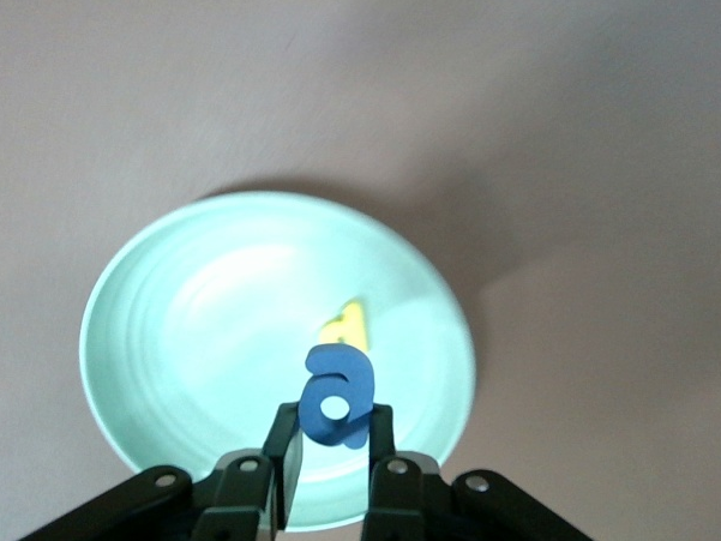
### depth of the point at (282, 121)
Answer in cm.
21.8 centimeters

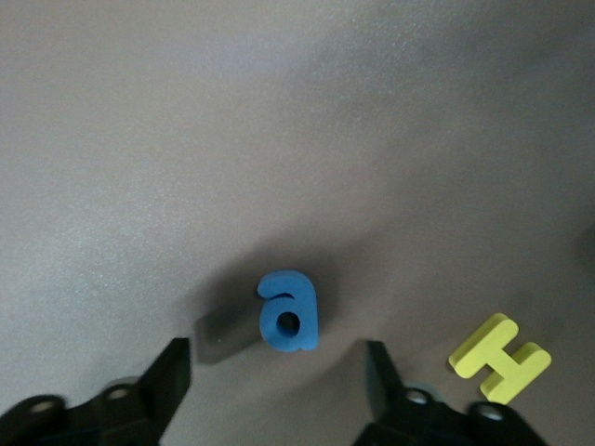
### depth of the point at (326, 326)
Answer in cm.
15.5 centimeters

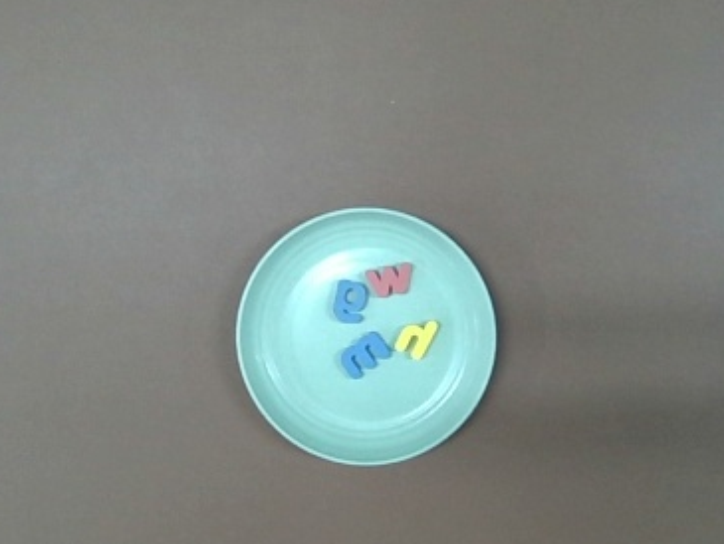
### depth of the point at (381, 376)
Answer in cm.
60.9 centimeters

